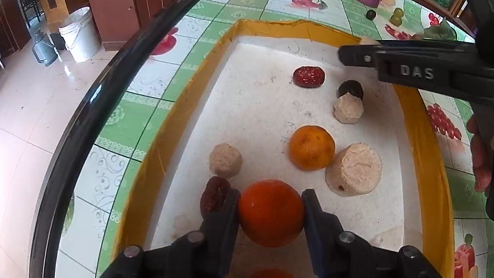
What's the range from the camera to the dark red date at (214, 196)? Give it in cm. 12.3 centimeters
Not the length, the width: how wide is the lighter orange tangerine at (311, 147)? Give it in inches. 1.3 inches
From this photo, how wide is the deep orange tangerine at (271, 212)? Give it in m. 0.031 meters
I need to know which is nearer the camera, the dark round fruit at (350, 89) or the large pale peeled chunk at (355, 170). the large pale peeled chunk
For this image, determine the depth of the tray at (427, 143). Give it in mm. 142 millimeters
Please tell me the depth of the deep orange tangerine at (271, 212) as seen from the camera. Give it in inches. 3.7 inches
